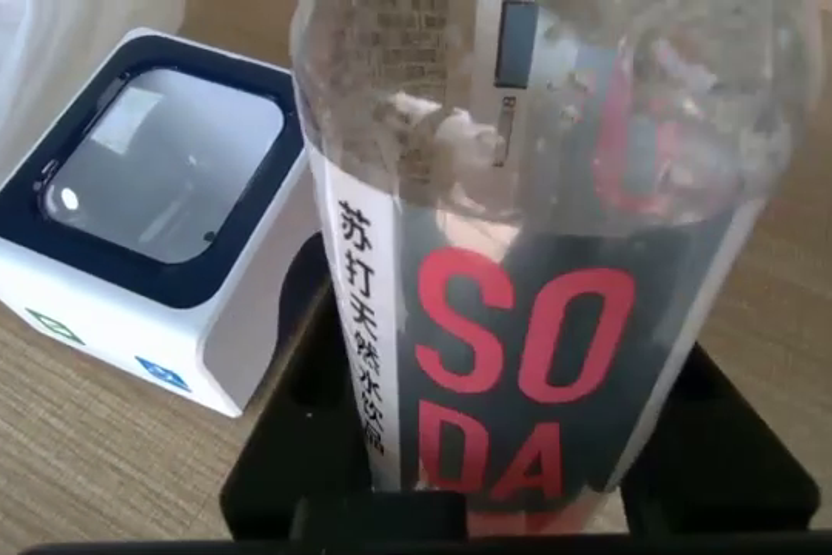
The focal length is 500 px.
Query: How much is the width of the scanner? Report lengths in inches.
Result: 3.7
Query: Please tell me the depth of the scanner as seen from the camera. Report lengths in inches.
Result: 5.6
